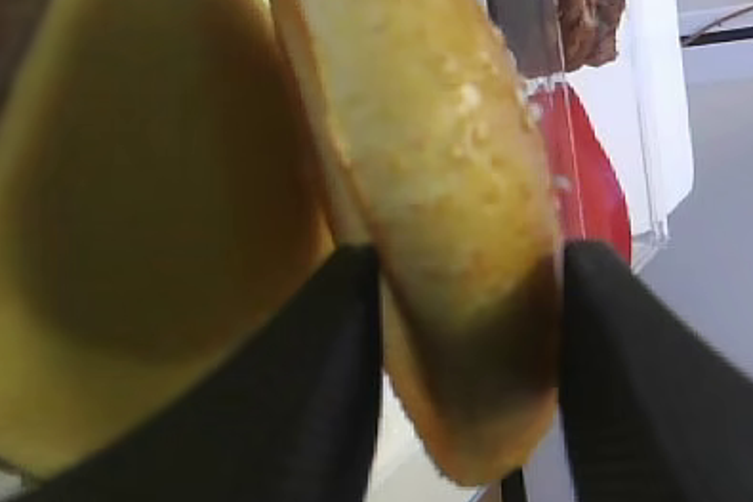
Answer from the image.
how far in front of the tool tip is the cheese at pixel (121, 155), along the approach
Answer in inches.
0.8 inches

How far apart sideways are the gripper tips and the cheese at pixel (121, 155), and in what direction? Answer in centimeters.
Left: 4.9 centimeters

